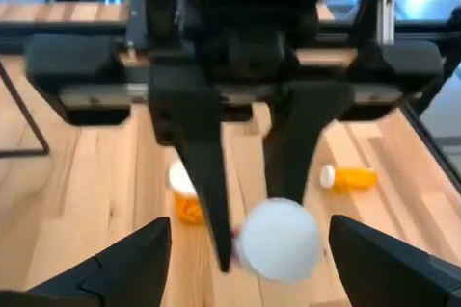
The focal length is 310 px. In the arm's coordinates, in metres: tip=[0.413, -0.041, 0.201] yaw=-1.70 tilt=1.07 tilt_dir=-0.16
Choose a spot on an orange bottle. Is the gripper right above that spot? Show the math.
Orange bottle: pixel (341, 178)
Where the gripper would land: (251, 230)
Gap right in the image: about 0.144 m
Gap up in the image: about 0.189 m
Image right, in the arm's axes = (cos(yaw), sin(yaw)) = (cos(-1.70), sin(-1.70)) = (-0.129, -0.992)
Image up, in the arm's axes = (-sin(yaw), cos(yaw)) = (0.992, -0.129)
Move = gap right * image right + gap up * image up = 0.144 * (-0.129, -0.992) + 0.189 * (0.992, -0.129) = (0.169, -0.167) m
New position = tip + move = (0.413, -0.041) + (0.169, -0.167) = (0.582, -0.208) m
Distance to move = sqrt(0.169^2 + (-0.167)^2) = 0.238 m
Lined up (within 0.02 m)? 0.238 >= 0.02, so no
